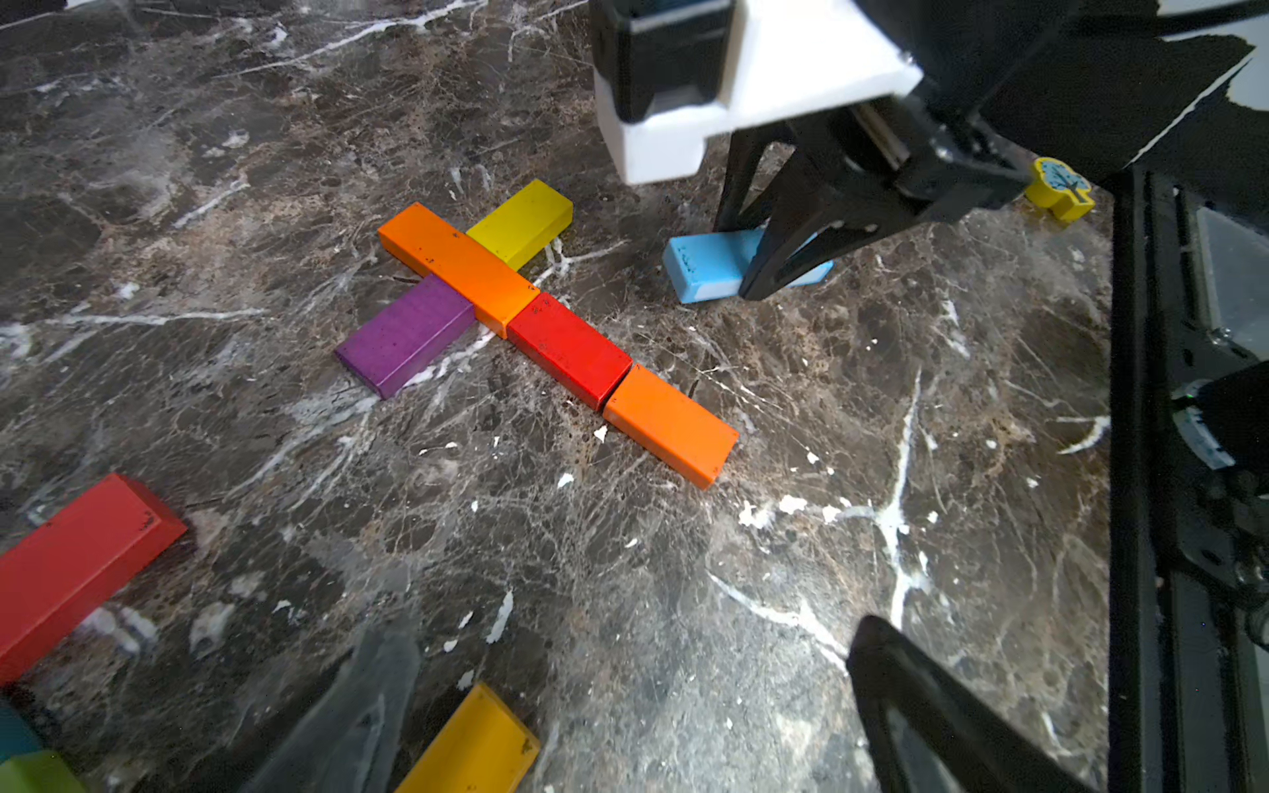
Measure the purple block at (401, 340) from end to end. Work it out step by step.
Real span ≈ 5.9 cm
Edges: (358, 377), (457, 293)
Apparent span = √((457 - 358)² + (377 - 293)²) = 130 px
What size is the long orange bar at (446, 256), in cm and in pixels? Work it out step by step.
Real span ≈ 8.7 cm
Edges: (394, 217), (519, 311)
Apparent span = √((519 - 394)² + (311 - 217)²) = 156 px
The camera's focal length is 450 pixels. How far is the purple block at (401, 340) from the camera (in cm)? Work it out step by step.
Depth = focal length × real span / apparent span = 450 × 5.9 / 130 = 20.4 cm
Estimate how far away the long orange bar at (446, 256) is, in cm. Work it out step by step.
Depth = focal length × real span / apparent span = 450 × 8.7 / 156 = 25.1 cm
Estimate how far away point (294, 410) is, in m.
0.202
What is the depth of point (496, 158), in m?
0.298
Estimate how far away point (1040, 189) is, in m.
0.371
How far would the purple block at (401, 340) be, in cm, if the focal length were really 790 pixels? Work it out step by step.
Depth = focal length × real span / apparent span = 790 × 5.9 / 130 = 35.9 cm
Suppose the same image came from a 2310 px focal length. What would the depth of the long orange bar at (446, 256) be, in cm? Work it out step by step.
Depth = focal length × real span / apparent span = 2310 × 8.7 / 156 = 128.8 cm
